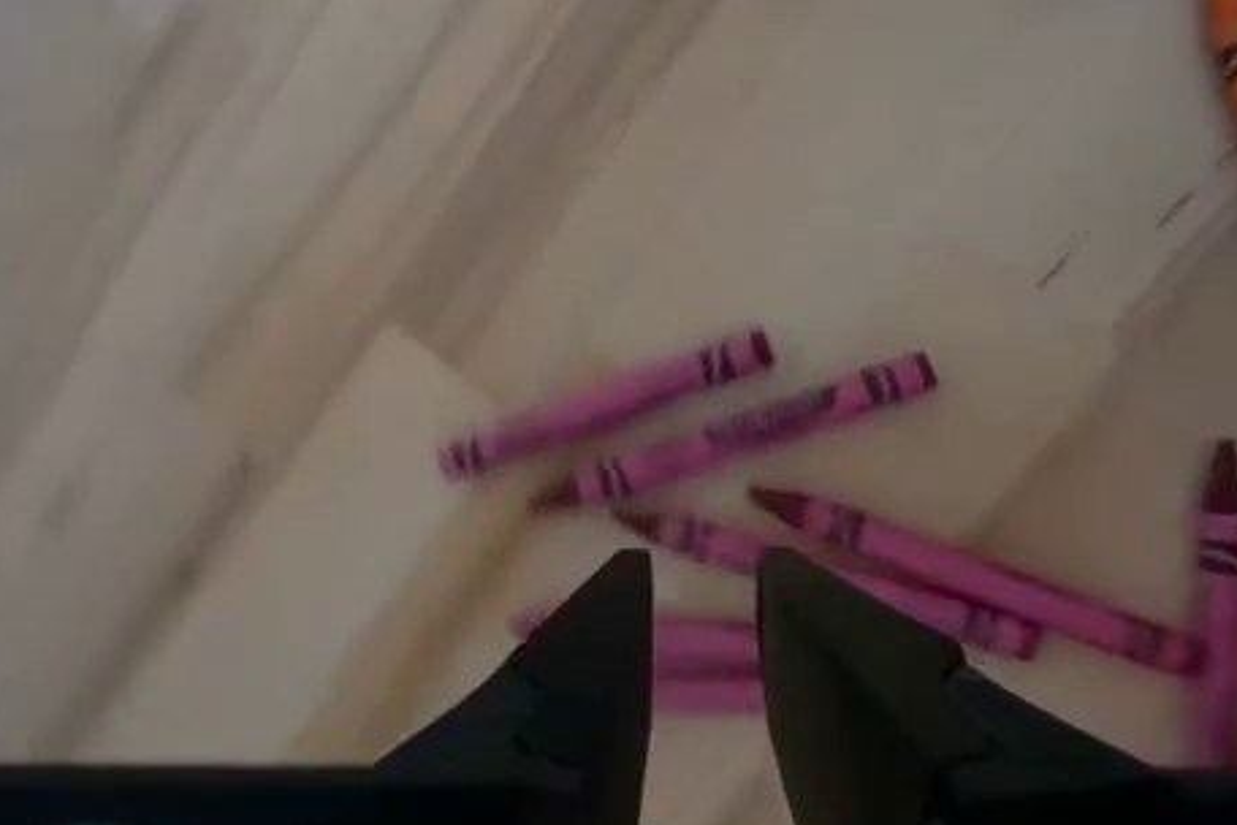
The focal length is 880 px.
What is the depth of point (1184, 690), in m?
0.18
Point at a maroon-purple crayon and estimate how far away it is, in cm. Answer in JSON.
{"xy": [1083, 617], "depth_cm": 17.4}
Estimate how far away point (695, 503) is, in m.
0.20
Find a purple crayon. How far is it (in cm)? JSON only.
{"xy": [576, 419], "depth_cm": 19.5}
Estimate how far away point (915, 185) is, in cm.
18.4
